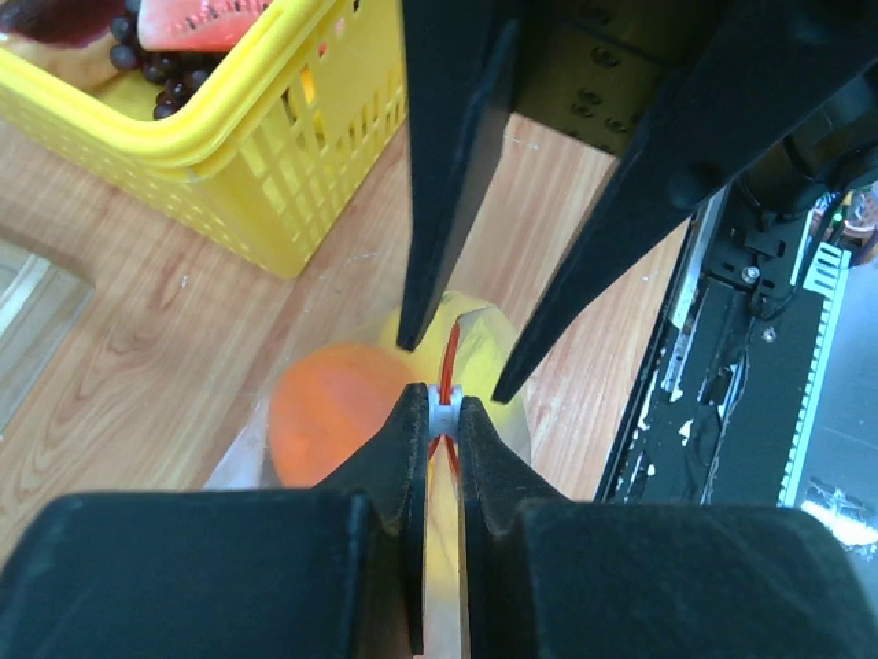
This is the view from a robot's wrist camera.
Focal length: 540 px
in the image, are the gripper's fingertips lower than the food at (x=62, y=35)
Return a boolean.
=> True.
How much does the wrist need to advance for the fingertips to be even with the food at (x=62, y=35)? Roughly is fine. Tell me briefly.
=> 33cm ahead.
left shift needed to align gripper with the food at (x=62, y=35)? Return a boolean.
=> True
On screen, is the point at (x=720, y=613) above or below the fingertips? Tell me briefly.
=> The point at (x=720, y=613) appears below the fingertips in the camera image.
